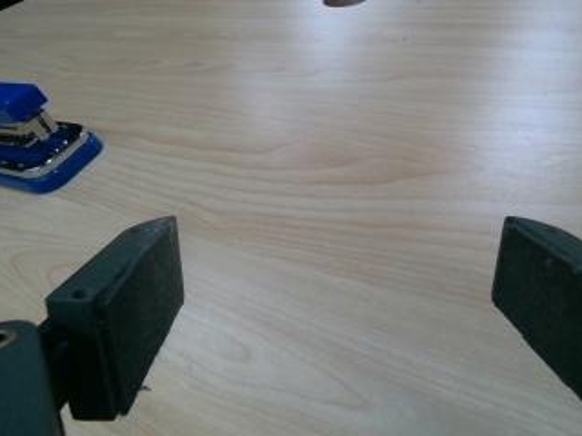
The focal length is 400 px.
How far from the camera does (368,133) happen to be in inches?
9.65

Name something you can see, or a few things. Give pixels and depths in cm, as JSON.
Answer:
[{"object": "stapler", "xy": [10, 137], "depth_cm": 26.5}]

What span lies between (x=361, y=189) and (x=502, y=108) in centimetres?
11.2

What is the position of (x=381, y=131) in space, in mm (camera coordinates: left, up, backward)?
(-56, 54, -244)

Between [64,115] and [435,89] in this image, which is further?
[64,115]

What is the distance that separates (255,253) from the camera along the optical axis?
0.19 meters

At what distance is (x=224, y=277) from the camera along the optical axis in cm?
18.6

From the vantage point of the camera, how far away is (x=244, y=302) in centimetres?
17.4

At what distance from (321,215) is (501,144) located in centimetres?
11.2

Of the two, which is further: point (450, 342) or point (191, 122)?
point (191, 122)

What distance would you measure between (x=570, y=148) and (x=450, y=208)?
0.08 m

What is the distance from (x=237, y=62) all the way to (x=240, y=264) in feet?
0.75

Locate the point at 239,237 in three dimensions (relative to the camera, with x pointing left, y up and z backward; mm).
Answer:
(26, -10, -202)

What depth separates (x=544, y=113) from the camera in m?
0.23

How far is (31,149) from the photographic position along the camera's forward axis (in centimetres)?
26.9

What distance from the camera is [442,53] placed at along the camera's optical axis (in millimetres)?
299

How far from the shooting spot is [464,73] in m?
0.28

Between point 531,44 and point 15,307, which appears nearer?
point 15,307
